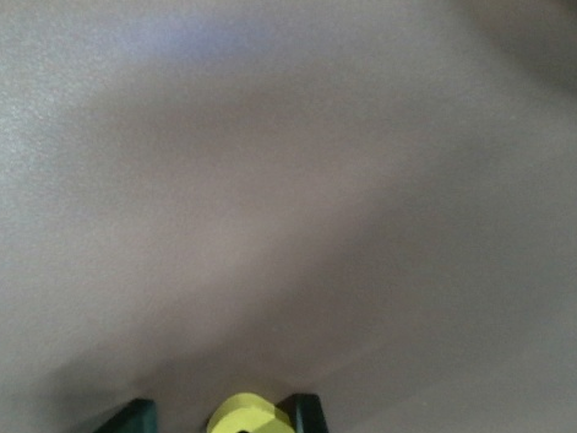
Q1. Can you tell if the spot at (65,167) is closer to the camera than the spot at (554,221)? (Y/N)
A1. Y.

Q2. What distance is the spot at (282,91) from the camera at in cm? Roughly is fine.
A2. Roughly 13 cm.

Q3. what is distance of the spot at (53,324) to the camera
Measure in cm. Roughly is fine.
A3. Roughly 13 cm.

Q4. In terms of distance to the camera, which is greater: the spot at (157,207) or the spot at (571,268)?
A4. The spot at (571,268).

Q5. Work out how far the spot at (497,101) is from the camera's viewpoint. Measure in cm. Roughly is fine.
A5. Roughly 14 cm.

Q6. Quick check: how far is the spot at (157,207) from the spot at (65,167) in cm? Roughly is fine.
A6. Roughly 3 cm.

